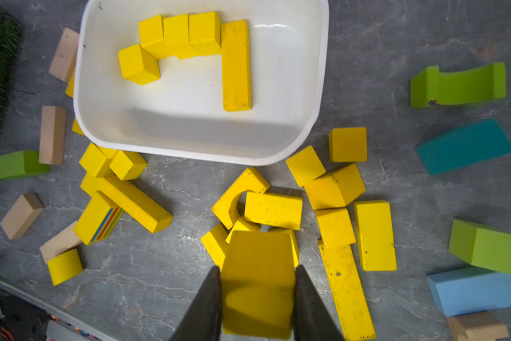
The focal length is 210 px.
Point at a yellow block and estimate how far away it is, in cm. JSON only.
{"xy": [258, 280], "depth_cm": 8.1}
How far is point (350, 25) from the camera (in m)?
0.229
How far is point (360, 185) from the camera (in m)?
0.218
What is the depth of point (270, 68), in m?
0.242
